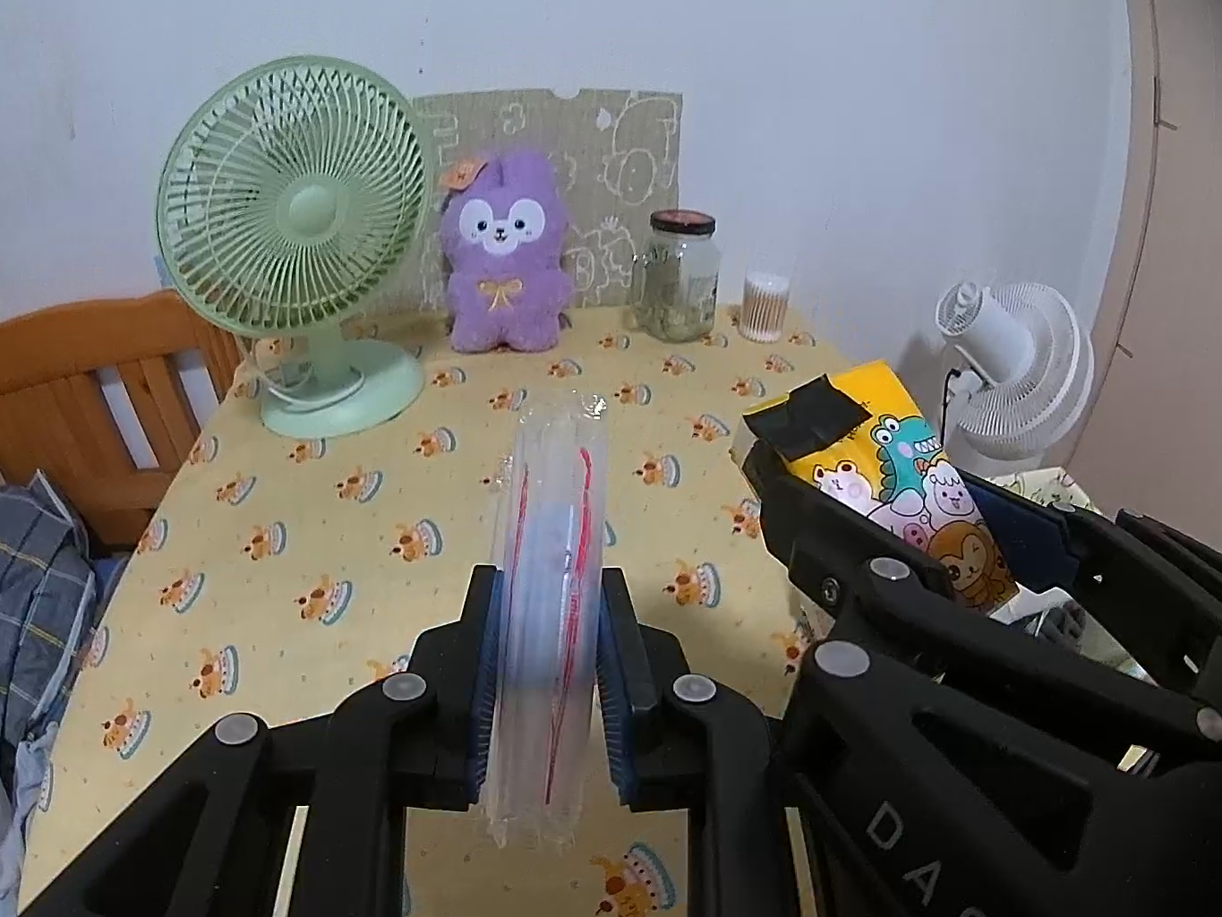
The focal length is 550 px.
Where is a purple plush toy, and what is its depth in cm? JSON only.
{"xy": [502, 224], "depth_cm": 54.1}
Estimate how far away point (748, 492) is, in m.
0.394
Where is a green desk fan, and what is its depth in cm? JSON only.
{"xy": [294, 184], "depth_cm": 31.5}
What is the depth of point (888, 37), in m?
0.482
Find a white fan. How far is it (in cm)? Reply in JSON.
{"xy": [980, 321], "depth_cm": 54.6}
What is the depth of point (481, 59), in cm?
50.2
